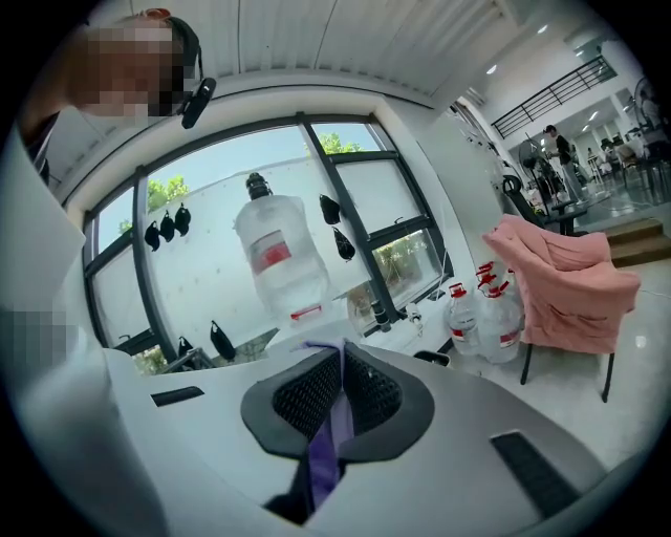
Say which is nearer to the lens: the surface at (375, 272) or the surface at (273, 356).
Answer:
surface at (273, 356)
Say which is nearer to the lens: the surface at (271, 141) or the surface at (280, 209).
Answer:
surface at (280, 209)
Say which is nearer to the lens: the surface at (420, 309) or the surface at (408, 245).
Answer:
surface at (420, 309)
distance from camera to the surface at (425, 159), in feet?
Answer:
4.2
Distance from the surface at (425, 159) to the surface at (280, 209), in feet?
Answer:
5.0
Quick check: how far is the surface at (408, 245) from the surface at (273, 356), in feet?
Answer:
4.7
Straight-line distance, the surface at (271, 141) to the surface at (375, 272), in feet?
Answer:
5.1
